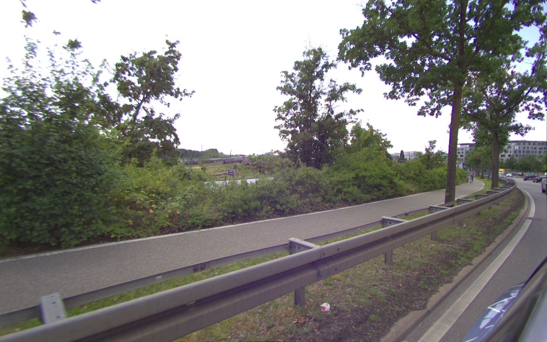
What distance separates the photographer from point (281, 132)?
38.6 ft

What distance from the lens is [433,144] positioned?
34870 mm

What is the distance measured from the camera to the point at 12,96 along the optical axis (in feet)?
14.3

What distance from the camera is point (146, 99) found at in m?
12.1

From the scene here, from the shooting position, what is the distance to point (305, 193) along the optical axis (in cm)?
902

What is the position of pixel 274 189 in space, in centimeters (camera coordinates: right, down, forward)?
(14, 56, 777)

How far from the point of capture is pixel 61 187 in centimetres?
441

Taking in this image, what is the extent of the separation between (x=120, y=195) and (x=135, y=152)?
15.1ft

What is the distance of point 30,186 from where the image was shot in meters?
4.17

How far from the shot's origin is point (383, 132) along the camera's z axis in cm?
1734

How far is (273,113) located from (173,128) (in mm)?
4671

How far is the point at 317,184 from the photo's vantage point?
9176 mm

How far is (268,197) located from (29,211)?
17.3 ft

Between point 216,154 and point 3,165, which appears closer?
point 3,165

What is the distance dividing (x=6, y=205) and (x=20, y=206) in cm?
16

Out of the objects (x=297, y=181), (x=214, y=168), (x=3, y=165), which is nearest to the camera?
(x=3, y=165)

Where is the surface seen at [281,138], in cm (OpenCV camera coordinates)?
(47, -116, 1174)

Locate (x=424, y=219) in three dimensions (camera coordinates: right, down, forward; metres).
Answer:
(4.15, 1.33, 7.57)

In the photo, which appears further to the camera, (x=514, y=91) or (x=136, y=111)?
(x=514, y=91)

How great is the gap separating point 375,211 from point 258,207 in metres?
3.79

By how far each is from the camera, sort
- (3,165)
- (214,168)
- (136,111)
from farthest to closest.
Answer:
(136,111), (214,168), (3,165)

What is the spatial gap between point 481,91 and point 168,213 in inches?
816

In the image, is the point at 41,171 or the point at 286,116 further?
the point at 286,116
